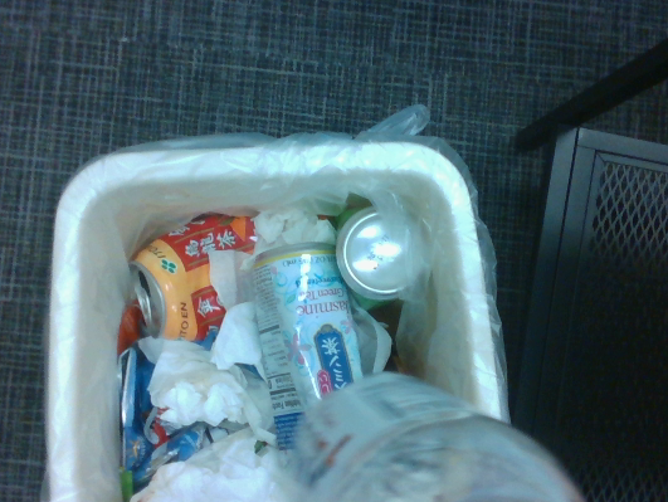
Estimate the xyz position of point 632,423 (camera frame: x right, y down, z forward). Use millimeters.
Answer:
(301, 174, 784)

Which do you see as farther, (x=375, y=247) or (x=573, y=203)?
(x=573, y=203)

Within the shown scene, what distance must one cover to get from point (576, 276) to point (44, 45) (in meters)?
0.589

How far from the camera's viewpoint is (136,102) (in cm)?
78.9

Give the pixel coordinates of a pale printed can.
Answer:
(307, 335)

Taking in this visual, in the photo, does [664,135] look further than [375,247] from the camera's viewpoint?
Yes

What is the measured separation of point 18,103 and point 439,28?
0.447 m

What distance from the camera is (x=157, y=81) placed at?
79.1cm

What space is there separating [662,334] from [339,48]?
0.444 metres

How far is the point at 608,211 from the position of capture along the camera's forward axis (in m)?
0.779

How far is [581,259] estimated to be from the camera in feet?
2.528

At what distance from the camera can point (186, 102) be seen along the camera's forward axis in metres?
0.794

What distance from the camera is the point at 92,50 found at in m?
0.786

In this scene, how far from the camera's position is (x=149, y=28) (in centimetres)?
79.1

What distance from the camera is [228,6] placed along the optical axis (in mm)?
793

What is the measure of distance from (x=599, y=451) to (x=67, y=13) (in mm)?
700

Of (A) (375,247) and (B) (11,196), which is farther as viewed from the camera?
(B) (11,196)

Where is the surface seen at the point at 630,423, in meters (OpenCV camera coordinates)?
(0.300, 0.174, 0.784)
